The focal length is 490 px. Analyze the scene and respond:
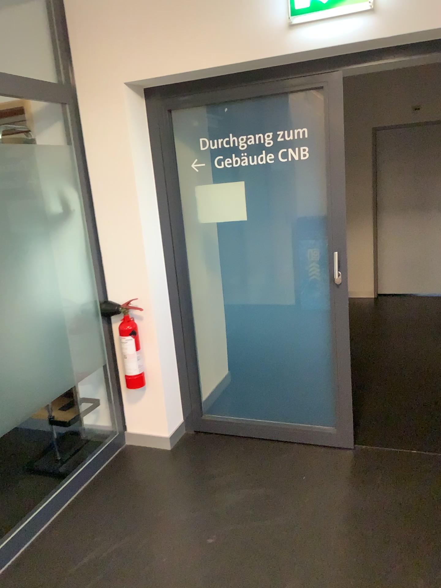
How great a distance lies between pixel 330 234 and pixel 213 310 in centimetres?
126

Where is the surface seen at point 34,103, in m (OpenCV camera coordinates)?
(-1.05, -1.05, 2.79)

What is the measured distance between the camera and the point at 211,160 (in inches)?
105

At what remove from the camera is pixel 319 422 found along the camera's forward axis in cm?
291

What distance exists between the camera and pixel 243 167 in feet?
8.62

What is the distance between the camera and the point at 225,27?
2244mm

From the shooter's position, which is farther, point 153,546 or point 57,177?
point 57,177

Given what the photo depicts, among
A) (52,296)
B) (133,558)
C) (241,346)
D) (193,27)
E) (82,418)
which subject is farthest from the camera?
(82,418)

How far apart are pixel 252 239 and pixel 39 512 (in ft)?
5.74

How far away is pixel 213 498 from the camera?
2.44 m

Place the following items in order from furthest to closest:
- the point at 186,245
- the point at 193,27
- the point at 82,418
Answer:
1. the point at 186,245
2. the point at 82,418
3. the point at 193,27

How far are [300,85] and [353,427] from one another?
1998 millimetres

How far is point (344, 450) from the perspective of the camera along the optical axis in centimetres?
277

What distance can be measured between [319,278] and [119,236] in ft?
3.64

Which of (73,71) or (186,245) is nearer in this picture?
(73,71)

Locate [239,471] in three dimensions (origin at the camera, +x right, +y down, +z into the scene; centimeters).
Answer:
(11, 99, 266)

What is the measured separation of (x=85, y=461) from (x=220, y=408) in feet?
3.60

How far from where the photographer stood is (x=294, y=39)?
2.14m

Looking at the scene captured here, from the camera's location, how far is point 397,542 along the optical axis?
80.5 inches

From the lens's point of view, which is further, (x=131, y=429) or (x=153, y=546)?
(x=131, y=429)

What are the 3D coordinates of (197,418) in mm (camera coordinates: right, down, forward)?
(-138, 818, 3080)

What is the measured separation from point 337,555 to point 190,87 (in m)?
2.29

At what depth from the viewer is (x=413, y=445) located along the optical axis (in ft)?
9.11
